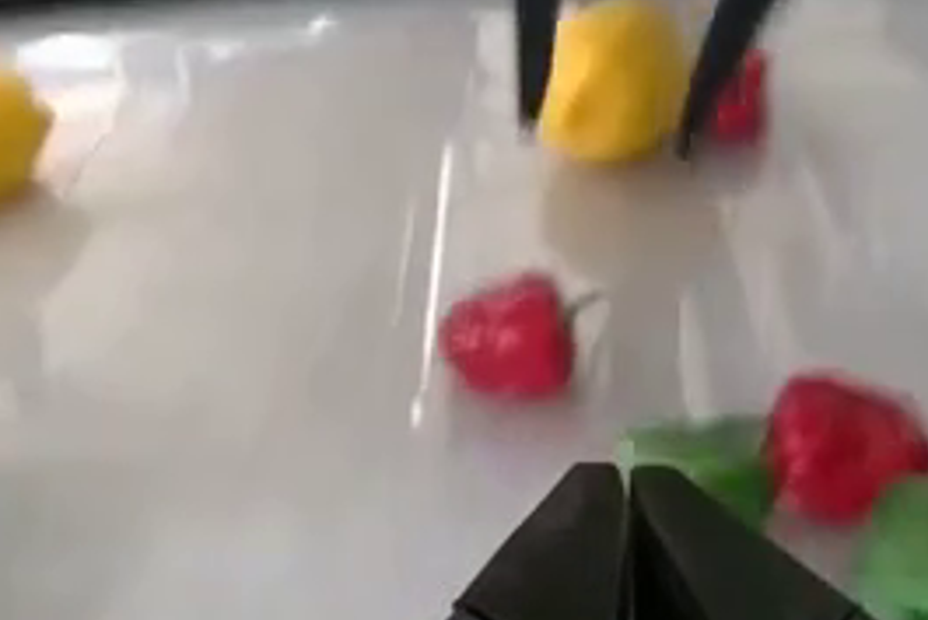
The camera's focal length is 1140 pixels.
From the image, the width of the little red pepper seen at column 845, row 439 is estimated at 3.0 cm.
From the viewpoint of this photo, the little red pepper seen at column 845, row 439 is 23.5 cm away.
